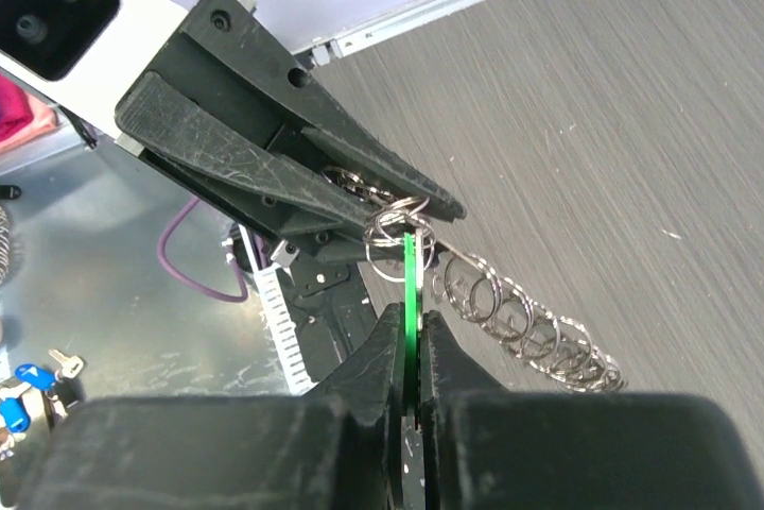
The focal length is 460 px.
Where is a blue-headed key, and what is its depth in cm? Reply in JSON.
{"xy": [14, 410], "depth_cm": 55.0}
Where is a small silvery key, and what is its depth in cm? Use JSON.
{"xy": [65, 362], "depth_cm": 57.7}
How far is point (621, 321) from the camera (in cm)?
54.0
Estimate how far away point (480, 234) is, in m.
0.583
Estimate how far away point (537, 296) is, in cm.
55.7
